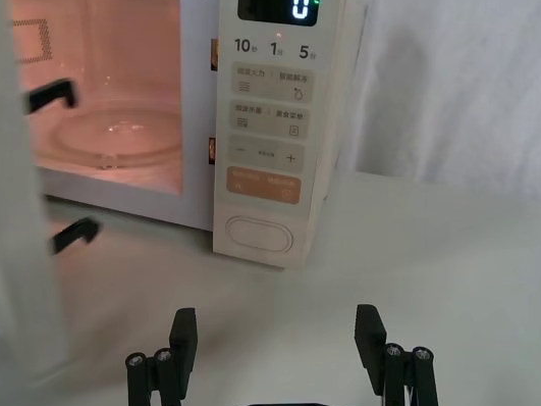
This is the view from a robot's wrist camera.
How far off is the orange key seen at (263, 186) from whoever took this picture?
0.313 m.
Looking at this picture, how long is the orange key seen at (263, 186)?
Estimated 0.059 m.
